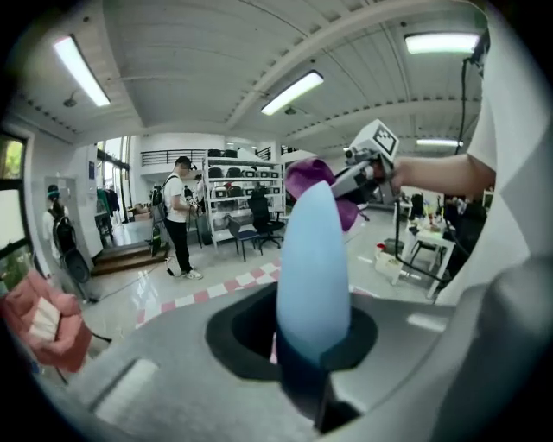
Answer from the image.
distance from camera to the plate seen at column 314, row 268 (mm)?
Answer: 68 millimeters
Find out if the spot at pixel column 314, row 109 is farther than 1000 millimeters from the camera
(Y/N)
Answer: Y
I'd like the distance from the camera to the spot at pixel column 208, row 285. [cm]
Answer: 150.0 centimeters
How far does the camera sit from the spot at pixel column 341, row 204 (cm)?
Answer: 21.7 centimeters
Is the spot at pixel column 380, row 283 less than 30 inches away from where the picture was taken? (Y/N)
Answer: N
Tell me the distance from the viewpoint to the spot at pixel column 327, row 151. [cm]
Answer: 442.8 centimeters
